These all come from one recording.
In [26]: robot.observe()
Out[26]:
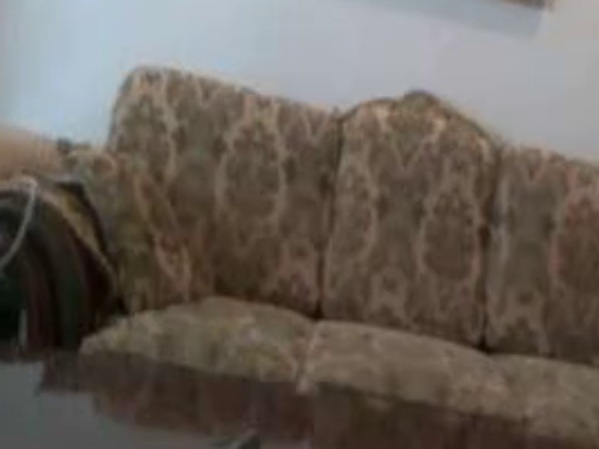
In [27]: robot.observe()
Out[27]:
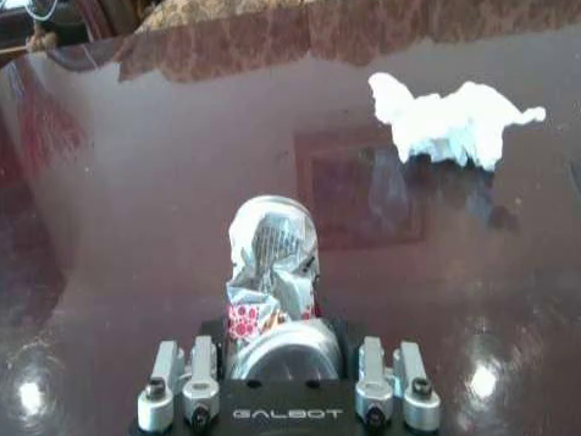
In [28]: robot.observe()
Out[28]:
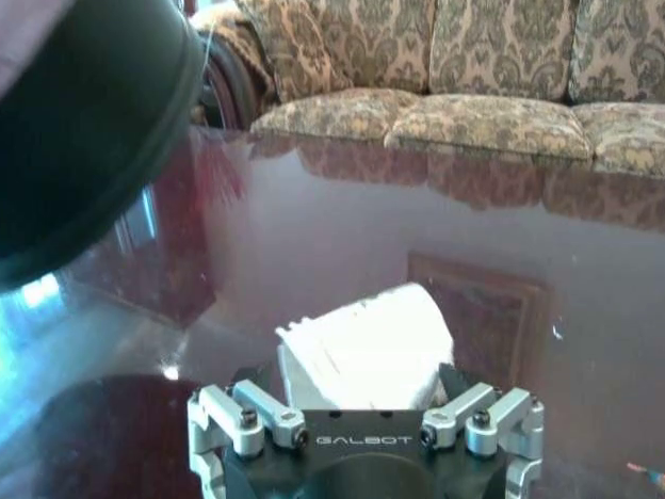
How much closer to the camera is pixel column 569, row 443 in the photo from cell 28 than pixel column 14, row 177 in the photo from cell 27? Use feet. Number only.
0.7
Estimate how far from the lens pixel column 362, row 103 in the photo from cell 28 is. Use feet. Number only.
4.2
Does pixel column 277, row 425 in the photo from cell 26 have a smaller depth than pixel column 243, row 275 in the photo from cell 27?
no
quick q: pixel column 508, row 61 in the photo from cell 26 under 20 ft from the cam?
yes
